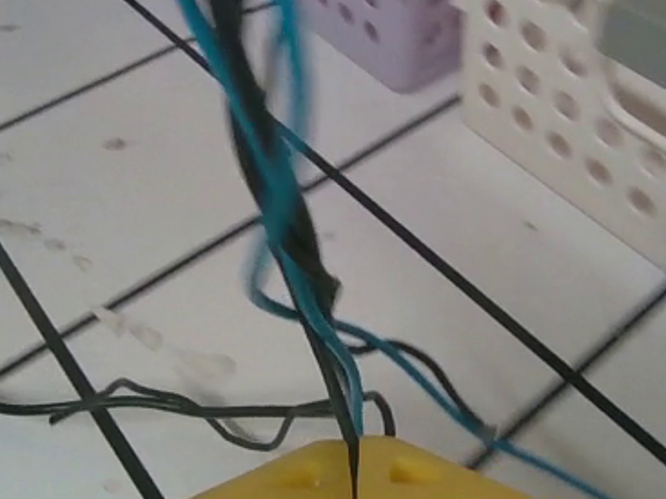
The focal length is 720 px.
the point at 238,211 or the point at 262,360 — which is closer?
the point at 262,360

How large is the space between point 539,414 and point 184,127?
155 millimetres

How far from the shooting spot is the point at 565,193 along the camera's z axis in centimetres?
22.0

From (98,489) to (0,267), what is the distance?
82 mm

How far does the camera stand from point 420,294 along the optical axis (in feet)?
0.67

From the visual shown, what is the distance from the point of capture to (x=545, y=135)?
0.696 ft

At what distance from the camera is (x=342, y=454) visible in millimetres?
87

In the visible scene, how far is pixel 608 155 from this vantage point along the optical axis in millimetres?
193

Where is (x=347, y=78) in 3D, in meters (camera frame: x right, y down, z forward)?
(0.006, -0.065, 0.269)

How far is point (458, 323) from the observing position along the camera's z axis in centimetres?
19.9

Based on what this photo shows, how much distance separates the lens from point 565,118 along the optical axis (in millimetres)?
199

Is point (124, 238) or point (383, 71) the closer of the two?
point (124, 238)

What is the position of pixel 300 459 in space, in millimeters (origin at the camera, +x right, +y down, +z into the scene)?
(-4, 24, 84)

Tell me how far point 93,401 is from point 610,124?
0.15 m

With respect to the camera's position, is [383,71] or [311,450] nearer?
[311,450]

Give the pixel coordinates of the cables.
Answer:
(278, 164)

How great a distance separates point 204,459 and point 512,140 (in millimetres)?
133

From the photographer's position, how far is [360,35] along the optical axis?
25.6 centimetres
